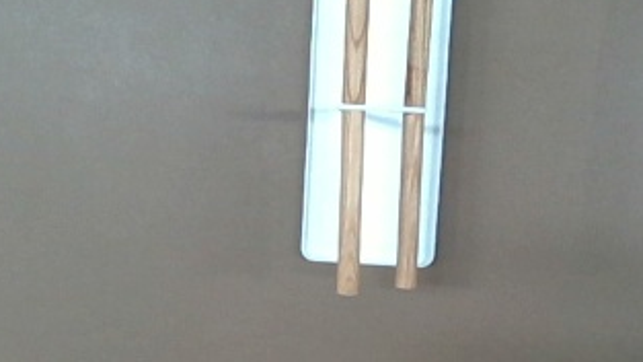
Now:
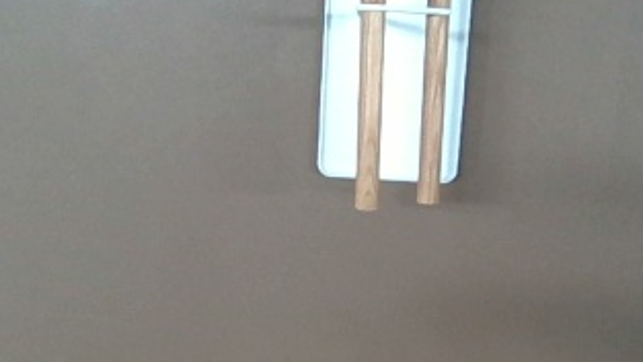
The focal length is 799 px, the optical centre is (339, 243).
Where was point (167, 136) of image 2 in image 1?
[157, 222]
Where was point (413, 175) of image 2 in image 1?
[392, 261]
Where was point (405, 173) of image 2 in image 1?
[385, 259]
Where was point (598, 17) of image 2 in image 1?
[563, 113]
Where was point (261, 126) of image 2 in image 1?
[248, 212]
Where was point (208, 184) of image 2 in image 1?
[196, 267]
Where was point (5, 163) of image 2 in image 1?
[0, 246]
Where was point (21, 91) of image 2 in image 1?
[19, 178]
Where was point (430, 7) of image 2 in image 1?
[406, 106]
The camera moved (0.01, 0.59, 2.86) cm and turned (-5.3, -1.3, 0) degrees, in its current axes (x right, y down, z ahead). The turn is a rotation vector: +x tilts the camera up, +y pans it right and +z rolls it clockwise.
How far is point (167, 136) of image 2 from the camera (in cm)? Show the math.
Match in image 1: (157, 222)
Lens distortion: small
Corrected for the turn = (157, 222) rotated by (5.3, 1.3, 0) degrees = (175, 148)
Parallax in y = 148 − 136 = 12 px
Pixels from centre = 148 − 243 = -95 px
Depth = (focal length × move down − pixels from centre × move ahead) ÷ parallax = (799 × 0.59 − (-95) × 2.86) ÷ 12 = (471.41 − (-271.7)) ÷ 12 = 743.11 ÷ 12 = 61.9 cm
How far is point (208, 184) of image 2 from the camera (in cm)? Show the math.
Match in image 1: (196, 267)
Lens distortion: small
Corrected for the turn = (196, 267) rotated by (5.3, 1.3, 0) degrees = (214, 193)
Parallax in y = 193 − 184 = 9 px, too small to triangulate
Estimated depth ≈ 62.2 cm
